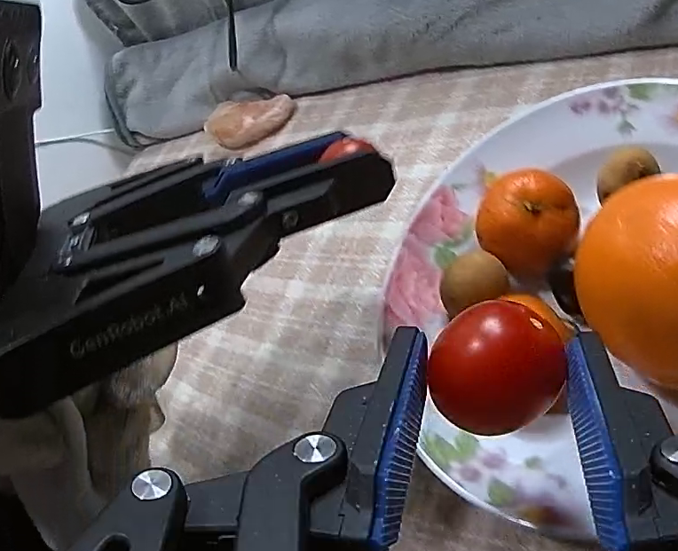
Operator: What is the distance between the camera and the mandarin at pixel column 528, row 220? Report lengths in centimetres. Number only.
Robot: 19
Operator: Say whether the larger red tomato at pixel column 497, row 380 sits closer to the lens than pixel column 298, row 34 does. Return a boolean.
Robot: true
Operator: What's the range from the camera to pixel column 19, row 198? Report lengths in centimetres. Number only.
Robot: 15
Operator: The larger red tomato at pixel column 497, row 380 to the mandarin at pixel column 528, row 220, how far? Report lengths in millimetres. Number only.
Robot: 93
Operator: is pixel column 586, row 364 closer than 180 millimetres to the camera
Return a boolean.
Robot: true
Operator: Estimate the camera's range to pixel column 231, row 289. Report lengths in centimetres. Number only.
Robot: 14
